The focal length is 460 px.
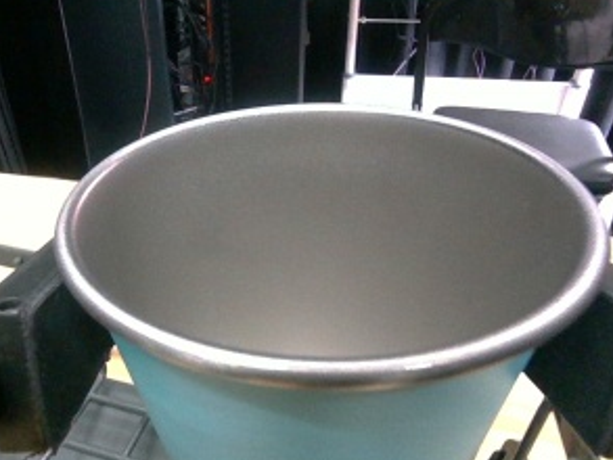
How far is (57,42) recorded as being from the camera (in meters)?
1.132

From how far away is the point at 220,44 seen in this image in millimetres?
1783

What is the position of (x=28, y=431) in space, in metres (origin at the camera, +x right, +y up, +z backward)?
(-0.043, -0.031, -0.065)

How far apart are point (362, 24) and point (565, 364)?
1.941m

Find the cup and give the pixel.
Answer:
[337, 287]

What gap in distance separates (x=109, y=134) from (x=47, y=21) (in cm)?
34.2

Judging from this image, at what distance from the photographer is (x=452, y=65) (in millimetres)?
1873

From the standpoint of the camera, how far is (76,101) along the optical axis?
47.37 inches

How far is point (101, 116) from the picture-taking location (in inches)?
50.66

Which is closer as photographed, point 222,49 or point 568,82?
point 568,82

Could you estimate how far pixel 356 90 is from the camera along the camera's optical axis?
1.648 metres

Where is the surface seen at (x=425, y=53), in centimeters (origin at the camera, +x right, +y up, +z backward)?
(22.4, 33.7, -88.8)

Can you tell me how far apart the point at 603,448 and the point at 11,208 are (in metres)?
0.446

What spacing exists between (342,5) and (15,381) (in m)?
1.870

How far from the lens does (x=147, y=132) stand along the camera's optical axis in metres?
1.341

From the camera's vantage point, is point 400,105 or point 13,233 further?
point 400,105

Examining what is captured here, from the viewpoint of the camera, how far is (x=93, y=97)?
49.41 inches

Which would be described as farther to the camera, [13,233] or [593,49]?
[593,49]
